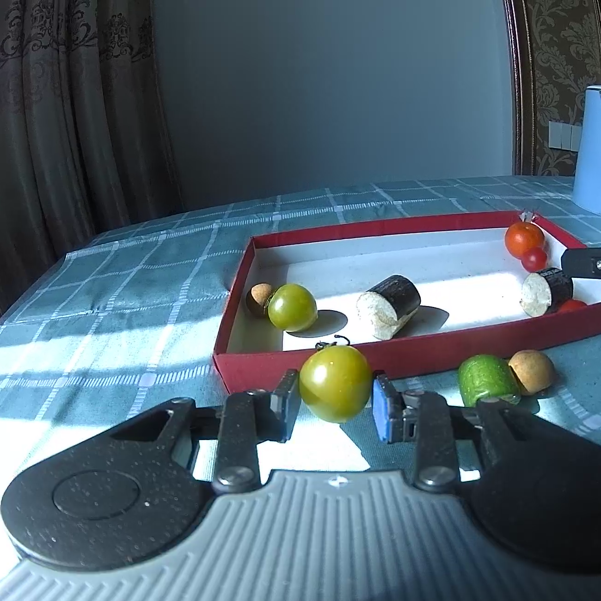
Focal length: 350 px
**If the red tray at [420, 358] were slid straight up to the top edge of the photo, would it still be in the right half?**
yes

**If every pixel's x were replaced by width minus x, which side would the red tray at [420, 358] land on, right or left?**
left

